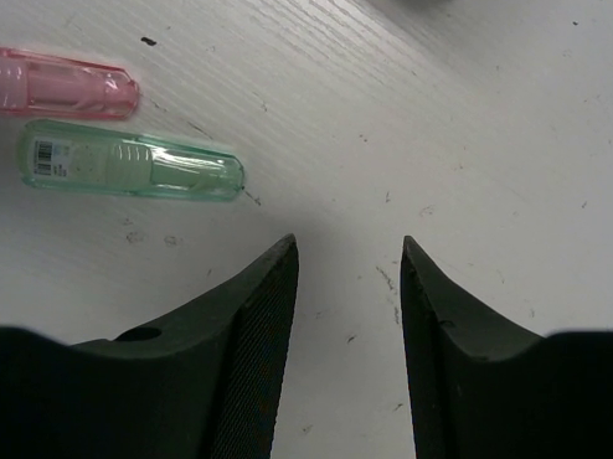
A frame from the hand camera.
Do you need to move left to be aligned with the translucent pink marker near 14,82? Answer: Yes.
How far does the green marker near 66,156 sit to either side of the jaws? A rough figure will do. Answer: In the left-right direction, the green marker near 66,156 is displaced from the claw by 11 centimeters left.
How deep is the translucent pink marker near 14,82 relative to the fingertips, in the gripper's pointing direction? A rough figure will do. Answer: Depth-wise, along the approach, the translucent pink marker near 14,82 lies in front of the fingers by 7 centimeters.
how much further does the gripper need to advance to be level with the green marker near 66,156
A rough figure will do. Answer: In the gripper's forward direction, the gap from the tips to the green marker near 66,156 measures 5 centimeters.
